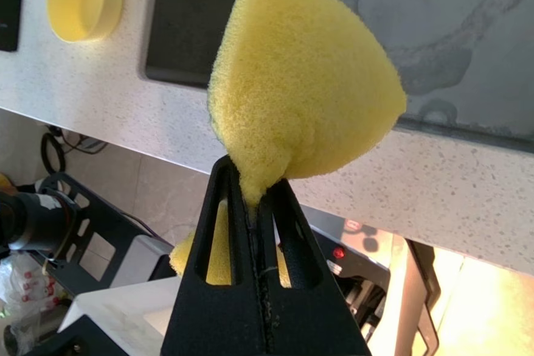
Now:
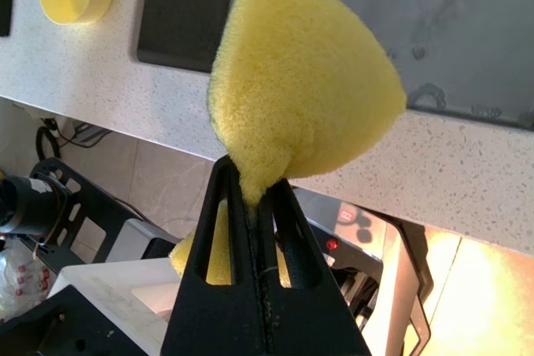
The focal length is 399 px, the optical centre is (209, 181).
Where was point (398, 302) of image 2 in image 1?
[406, 311]
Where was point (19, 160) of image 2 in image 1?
[24, 165]
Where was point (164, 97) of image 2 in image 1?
[173, 115]
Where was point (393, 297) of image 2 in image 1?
[400, 306]
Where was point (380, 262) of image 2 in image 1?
[387, 271]
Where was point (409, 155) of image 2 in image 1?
[420, 178]
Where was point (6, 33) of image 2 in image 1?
[14, 49]
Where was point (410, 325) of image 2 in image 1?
[418, 334]
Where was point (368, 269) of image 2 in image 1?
[375, 277]
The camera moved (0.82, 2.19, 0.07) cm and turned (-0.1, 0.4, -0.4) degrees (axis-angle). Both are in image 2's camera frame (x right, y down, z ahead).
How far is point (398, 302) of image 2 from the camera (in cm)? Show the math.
In image 1: (406, 311)
Lens distortion: small
With the camera's turn undone = (406, 311) rotated by (0.1, -0.4, 0.4) degrees = (402, 311)
Shift in y = 311 - 302 = 9 px, too small to triangulate
Depth ≈ 95.3 cm
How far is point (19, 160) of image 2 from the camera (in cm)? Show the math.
In image 1: (24, 165)
Lens distortion: small
With the camera's turn undone = (24, 165) rotated by (0.1, -0.4, 0.4) degrees = (21, 163)
Shift in y = 163 - 160 = 3 px, too small to triangulate
Depth ≈ 213.1 cm
